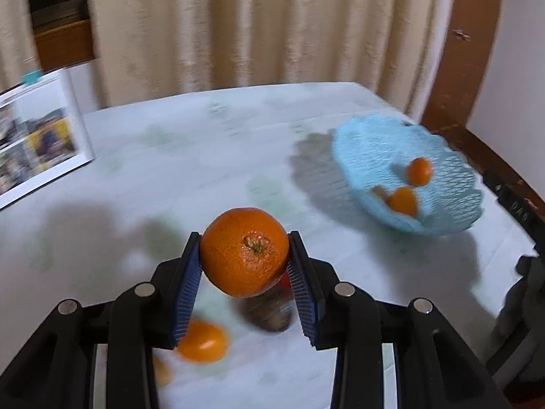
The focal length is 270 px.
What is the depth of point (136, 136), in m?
0.387
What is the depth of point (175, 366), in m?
0.158
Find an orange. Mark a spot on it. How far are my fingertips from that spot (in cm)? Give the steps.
Where the fingertips would meet: at (244, 240), depth: about 13.1 cm
Orange: at (244, 257), depth: about 9.6 cm
Forward = object depth - fingertip depth = 9.6 - 13.1 = -3.5 cm
Right of the fingertips: about 0.0 cm
Down from the fingertips: about -0.3 cm
Distance = sqrt(forward^2 + right^2 + down^2) = sqrt((-3.5)^2 + 0.0^2 + (-0.3)^2) = 3.5 cm
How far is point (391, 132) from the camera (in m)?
0.356
